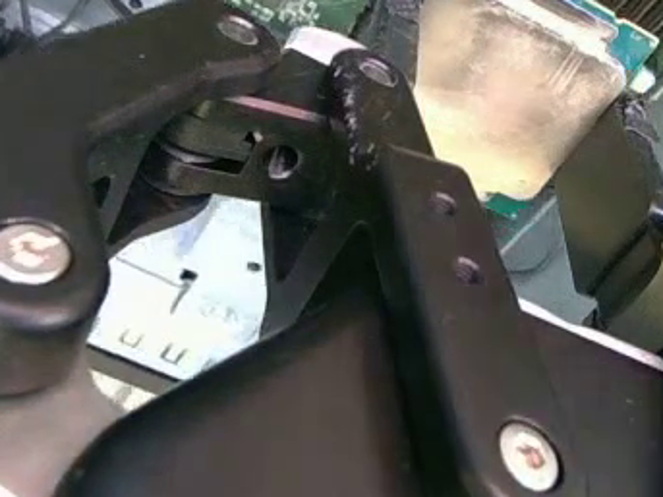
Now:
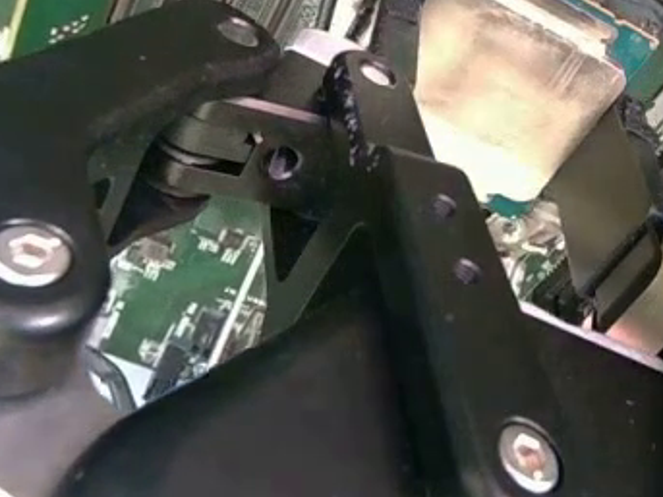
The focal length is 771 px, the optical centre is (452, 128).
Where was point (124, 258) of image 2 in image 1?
out of view
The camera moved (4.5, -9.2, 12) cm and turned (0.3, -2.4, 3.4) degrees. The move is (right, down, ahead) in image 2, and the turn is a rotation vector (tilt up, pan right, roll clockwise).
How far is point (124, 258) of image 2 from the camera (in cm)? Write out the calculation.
Match in image 1: out of view, so can't triangulate
Depth ≈ 20.2 cm
